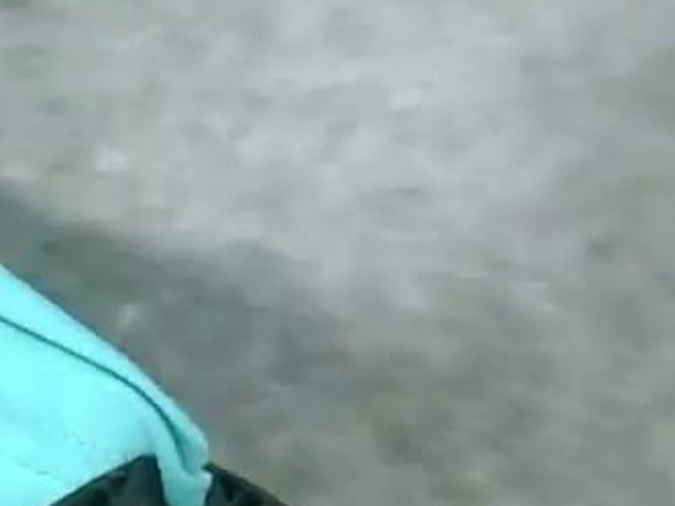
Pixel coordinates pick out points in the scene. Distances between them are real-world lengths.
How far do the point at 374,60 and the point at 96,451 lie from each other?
88 mm

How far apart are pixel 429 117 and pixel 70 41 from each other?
6.8 cm

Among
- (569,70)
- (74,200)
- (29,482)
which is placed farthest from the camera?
(569,70)

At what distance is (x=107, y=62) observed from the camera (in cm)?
16.4

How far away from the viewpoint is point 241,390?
17.5 centimetres

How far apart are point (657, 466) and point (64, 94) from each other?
0.143 m

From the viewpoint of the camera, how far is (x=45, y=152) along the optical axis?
163mm

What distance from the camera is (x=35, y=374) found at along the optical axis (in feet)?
0.464

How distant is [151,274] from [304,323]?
0.031m

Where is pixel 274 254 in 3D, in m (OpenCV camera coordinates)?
(-0.012, 0.000, 0.175)

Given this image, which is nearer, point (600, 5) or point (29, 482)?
point (29, 482)

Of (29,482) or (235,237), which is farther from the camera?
(235,237)

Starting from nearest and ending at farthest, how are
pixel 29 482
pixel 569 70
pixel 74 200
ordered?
1. pixel 29 482
2. pixel 74 200
3. pixel 569 70

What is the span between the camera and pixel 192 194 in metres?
0.170

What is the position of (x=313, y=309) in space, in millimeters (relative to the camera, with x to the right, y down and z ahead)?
(-5, 11, 178)

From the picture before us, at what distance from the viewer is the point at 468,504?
0.189 meters

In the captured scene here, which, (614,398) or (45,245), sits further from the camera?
(614,398)

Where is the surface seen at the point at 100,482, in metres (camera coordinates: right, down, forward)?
(-0.031, 0.030, 0.116)

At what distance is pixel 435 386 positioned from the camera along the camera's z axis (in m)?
0.186

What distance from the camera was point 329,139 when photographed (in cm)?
17.6

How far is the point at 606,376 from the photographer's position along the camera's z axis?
0.641 feet

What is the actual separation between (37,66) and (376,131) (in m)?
0.063
